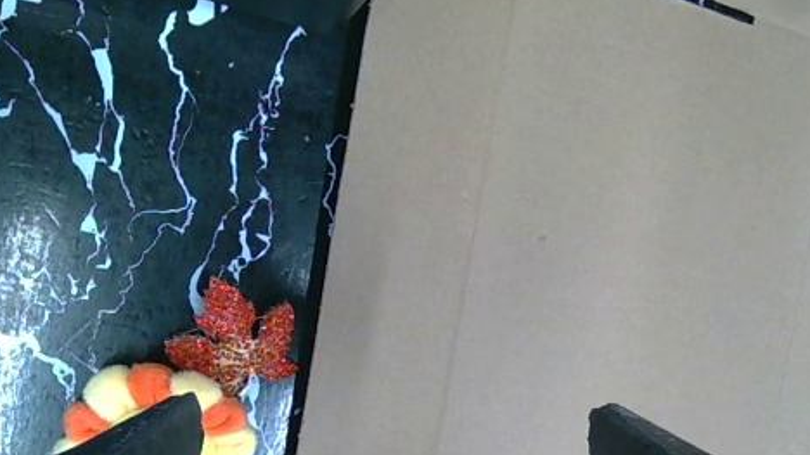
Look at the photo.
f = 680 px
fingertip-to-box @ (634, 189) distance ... 7.6 in
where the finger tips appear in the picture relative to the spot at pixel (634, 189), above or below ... below
